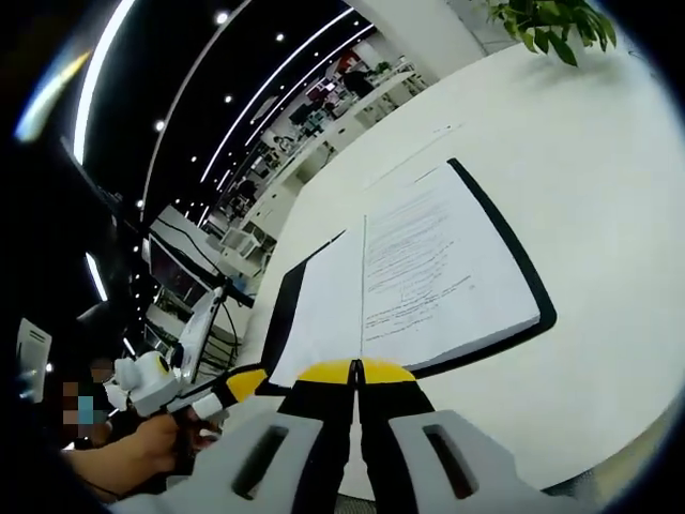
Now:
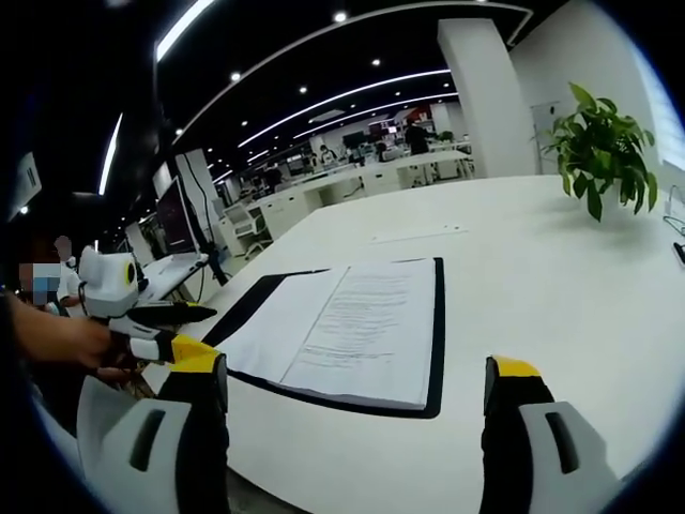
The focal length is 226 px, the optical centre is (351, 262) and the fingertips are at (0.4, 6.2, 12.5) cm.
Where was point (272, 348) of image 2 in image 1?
[331, 341]
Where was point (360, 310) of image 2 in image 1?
[403, 248]
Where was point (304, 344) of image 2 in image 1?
[363, 318]
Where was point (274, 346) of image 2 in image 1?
[332, 338]
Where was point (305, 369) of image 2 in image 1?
[381, 345]
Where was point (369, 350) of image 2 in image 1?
[441, 286]
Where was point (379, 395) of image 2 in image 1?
[484, 331]
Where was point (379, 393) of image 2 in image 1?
[483, 329]
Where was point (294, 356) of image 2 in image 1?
[360, 337]
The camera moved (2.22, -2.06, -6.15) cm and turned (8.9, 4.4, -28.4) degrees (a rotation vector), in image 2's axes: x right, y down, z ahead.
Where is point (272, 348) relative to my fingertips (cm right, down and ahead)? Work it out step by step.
Same point in image 1: (331, 341)
Lens distortion: too large to triangulate
Depth by eye ≈ 32.9 cm
Right of the camera ≈ -12.7 cm
Down from the camera ≈ 13.8 cm
From the fingertips = (right, down, depth) - fingertips = (-12.7, 13.8, 32.9) - (0.4, 6.2, 12.5) = (-13.1, 7.6, 20.4) cm
Between the fingers? no
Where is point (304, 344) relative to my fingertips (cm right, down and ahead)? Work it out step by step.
Same point in image 1: (363, 318)
Lens distortion: small
Corrected for the turn = (363, 318) rotated by (-8.9, -4.4, 28.4) degrees = (308, 350)
Parallax in y = 350 - 344 = 6 px, too small to triangulate
Depth by eye ≈ 31.8 cm
Right of the camera ≈ -7.0 cm
Down from the camera ≈ 12.2 cm
From the fingertips = (right, down, depth) - fingertips = (-7.0, 12.2, 31.8) - (0.4, 6.2, 12.5) = (-7.4, 6.0, 19.3) cm
Between the fingers? no
